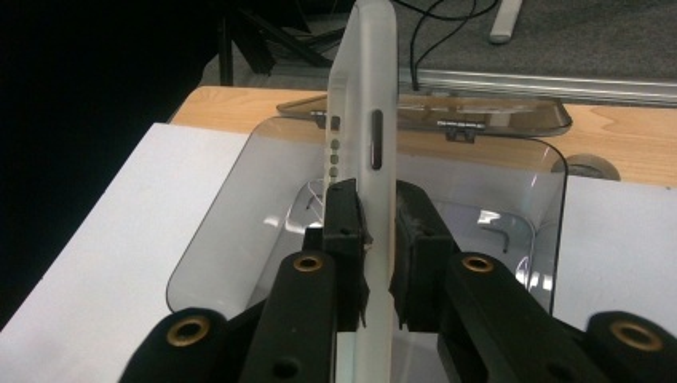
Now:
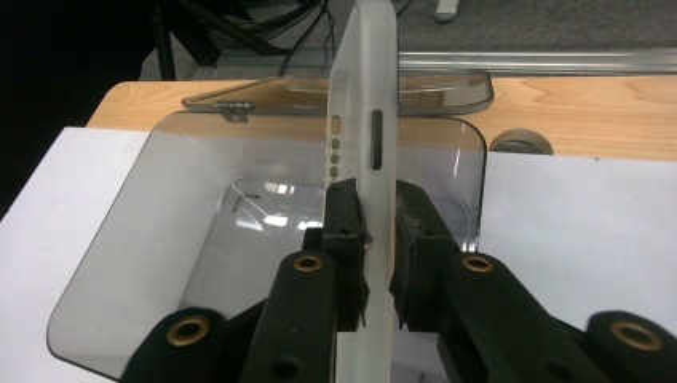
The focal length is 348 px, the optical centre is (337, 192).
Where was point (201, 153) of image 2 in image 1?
[285, 155]
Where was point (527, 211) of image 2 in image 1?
[593, 232]
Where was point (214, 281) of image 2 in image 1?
hidden
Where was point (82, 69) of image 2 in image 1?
[153, 71]
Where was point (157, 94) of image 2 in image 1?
[234, 99]
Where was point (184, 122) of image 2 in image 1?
[278, 126]
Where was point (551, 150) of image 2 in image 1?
[618, 177]
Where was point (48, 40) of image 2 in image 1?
[130, 45]
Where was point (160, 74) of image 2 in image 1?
[219, 79]
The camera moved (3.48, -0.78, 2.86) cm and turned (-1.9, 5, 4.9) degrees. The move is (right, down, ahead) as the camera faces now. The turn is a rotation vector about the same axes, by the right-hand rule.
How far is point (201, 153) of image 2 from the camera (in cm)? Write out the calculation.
In image 1: (285, 155)
Lens distortion: small
Corrected for the turn = (285, 155) rotated by (1.9, -5, -4.9) degrees = (250, 149)
Shift in x = 250 − 201 = 49 px
Pixels from centre = 250 − 337 = -87 px
Depth = (focal length × move right − pixels from centre × move ahead) ÷ shift = (348 × 3.48 − (-87) × 2.86) ÷ 49 = (1211.04 − (-248.82)) ÷ 49 = 1459.86 ÷ 49 = 29.8 cm
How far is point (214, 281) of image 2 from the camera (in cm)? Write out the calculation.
In image 1: hidden, so can't triangulate
Depth by eye ≈ 29.4 cm
